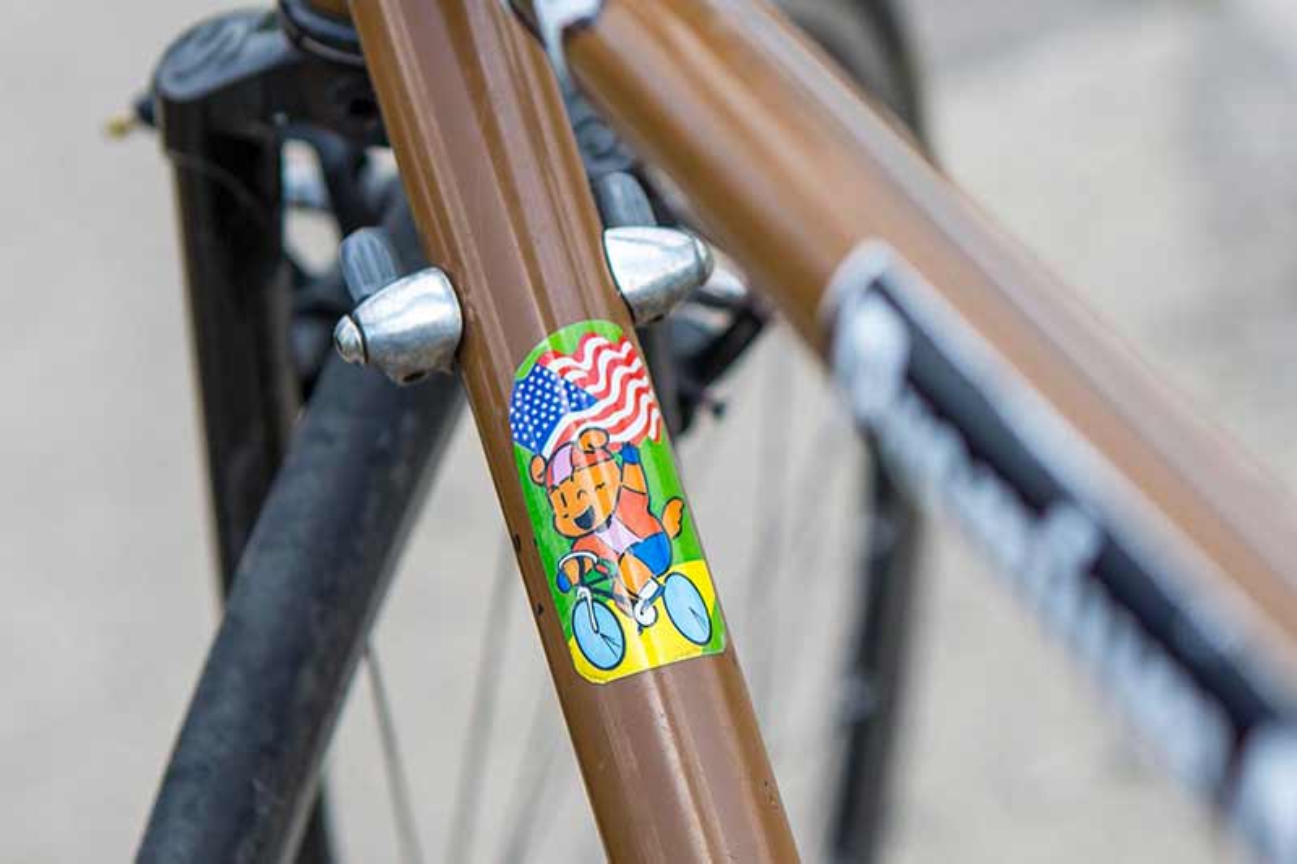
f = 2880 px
the shiny metal fitting located at [404, 328] depth estimate: 0.518m
pixel [924, 381] camera range: 0.438m
direct distance pixel [1140, 524]–the shiny metal fitting located at [404, 328]: 0.160m
pixel [1140, 524] distance from lens: 0.411m
